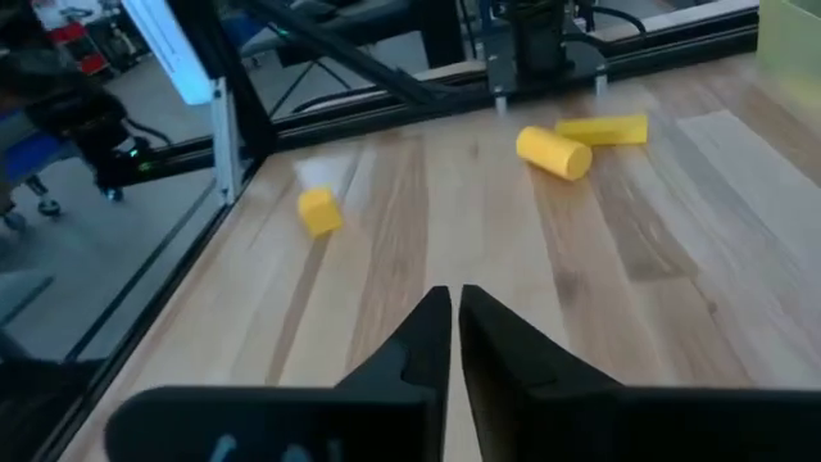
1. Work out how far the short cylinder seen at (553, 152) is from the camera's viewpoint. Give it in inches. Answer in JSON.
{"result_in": 13.6}
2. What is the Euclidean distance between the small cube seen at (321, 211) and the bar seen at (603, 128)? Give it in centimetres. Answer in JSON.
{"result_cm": 25.9}
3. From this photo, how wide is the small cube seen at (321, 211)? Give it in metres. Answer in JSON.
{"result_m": 0.036}
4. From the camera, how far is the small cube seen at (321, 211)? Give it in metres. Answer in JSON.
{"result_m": 0.374}
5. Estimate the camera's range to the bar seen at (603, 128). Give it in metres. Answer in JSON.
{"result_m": 0.364}
